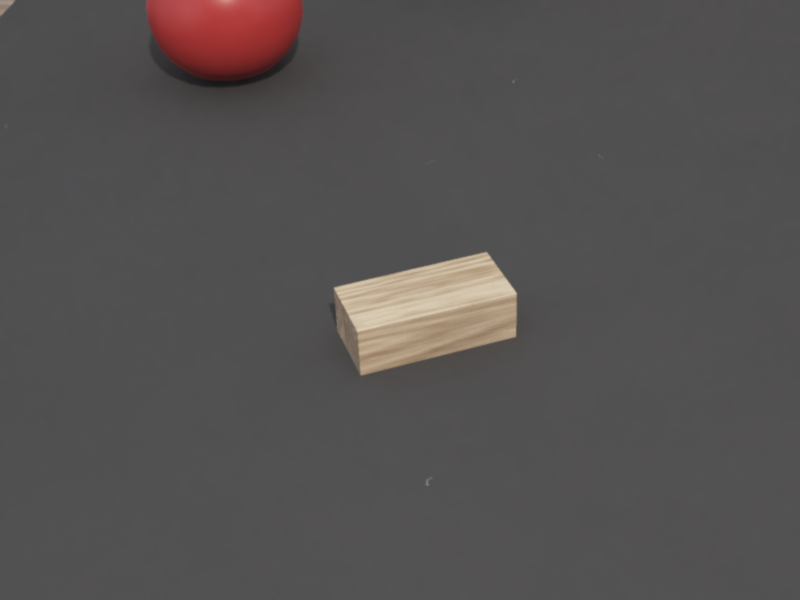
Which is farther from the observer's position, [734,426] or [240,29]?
[240,29]

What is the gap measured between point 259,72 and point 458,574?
0.912ft

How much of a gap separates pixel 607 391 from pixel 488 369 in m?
0.036

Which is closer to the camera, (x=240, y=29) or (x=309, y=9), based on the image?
(x=240, y=29)

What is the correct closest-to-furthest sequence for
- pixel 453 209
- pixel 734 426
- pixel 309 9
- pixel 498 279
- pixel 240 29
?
pixel 734 426 → pixel 498 279 → pixel 453 209 → pixel 240 29 → pixel 309 9

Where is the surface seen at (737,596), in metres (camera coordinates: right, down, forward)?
(0.083, 0.073, 0.330)

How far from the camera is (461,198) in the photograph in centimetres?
48.2

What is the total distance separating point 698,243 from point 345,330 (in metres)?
0.128

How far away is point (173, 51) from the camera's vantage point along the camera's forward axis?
0.540 meters

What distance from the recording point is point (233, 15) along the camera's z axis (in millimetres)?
525

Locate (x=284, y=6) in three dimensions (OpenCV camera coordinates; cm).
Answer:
(-4.6, -11.7, 53.6)

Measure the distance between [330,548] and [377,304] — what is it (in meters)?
0.086

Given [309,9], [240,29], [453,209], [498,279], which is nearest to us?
[498,279]

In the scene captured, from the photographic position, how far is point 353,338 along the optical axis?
15.83 inches

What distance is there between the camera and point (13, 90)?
0.564 m

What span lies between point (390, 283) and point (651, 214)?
0.358ft

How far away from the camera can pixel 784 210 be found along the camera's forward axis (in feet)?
1.535

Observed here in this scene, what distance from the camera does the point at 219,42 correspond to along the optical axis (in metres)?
0.529

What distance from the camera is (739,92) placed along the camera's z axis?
0.538 metres

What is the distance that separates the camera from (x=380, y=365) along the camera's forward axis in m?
0.405

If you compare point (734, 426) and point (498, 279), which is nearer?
point (734, 426)

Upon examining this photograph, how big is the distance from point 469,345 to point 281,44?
0.622 ft

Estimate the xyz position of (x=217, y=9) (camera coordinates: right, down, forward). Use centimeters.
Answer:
(-7.1, -11.3, 52.3)
